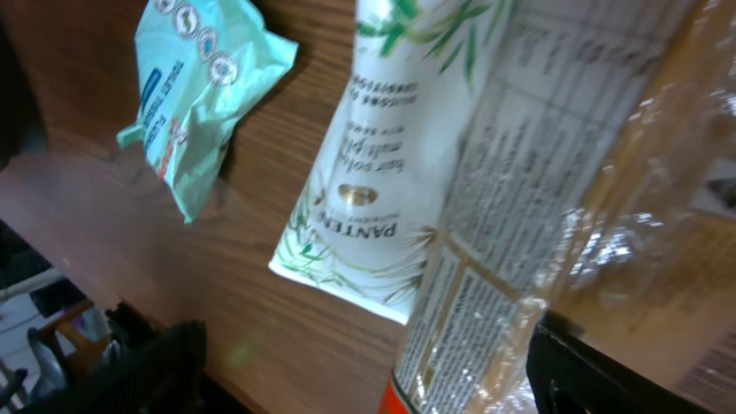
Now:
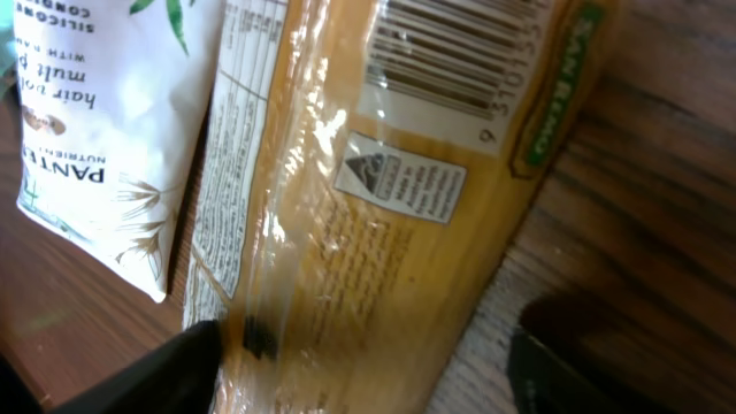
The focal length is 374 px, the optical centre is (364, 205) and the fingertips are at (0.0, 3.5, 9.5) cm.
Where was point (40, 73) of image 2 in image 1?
[371, 152]
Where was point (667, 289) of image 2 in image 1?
out of view
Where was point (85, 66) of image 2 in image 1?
[403, 134]
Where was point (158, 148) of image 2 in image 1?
[440, 190]
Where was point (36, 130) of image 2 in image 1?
[351, 203]
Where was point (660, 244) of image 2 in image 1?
out of view
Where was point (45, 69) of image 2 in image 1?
[376, 148]
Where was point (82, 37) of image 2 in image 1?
[406, 109]
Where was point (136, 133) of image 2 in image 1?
[427, 183]
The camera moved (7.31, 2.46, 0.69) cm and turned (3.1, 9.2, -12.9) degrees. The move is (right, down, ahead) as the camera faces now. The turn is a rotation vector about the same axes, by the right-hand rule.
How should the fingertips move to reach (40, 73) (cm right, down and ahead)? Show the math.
Match in image 1: (371, 152)
Lens distortion: small
Corrected for the turn = (371, 152) rotated by (-3.1, -9.2, 12.9) degrees = (321, 168)
Parallax in x = 321 − 40 = 281 px
Pixels from centre = 321 − 364 = -43 px
Depth = (focal length × move right − pixels from centre × move ahead) ÷ parallax = (374 × 7.31 − (-43) × 0.69) ÷ 281 = (2733.94 − (-29.67)) ÷ 281 = 2763.61 ÷ 281 = 9.8 cm
Right of the camera = (x − centre x) × depth ÷ focal length = (40 − 364) × 9.8 ÷ 374 = -8.5 cm
Down from the camera = (y − centre y) × depth ÷ focal length = (73 − 205) × 9.8 ÷ 374 = -3.5 cm
From the fingertips = (right, down, depth) − fingertips = (-8.5, -3.5, 9.8) − (0.0, 3.5, 9.5) = (-8.5, -7.0, 0.3) cm
If I closed now, would that point be between the fingertips? no
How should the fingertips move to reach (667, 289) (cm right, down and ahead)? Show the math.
Match in image 1: out of view, so can't triangulate
Depth by eye ≈ 7.9 cm
Right of the camera = (x − centre x) × depth ÷ focal length = (667 − 364) × 7.9 ÷ 374 = 6.4 cm
Down from the camera = (y − centre y) × depth ÷ focal length = (289 − 205) × 7.9 ÷ 374 = 1.8 cm
From the fingertips = (right, down, depth) − fingertips = (6.4, 1.8, 7.9) − (0.0, 3.5, 9.5) = (6.4, -1.7, -1.6) cm
If I closed now, would that point be between the fingertips? no
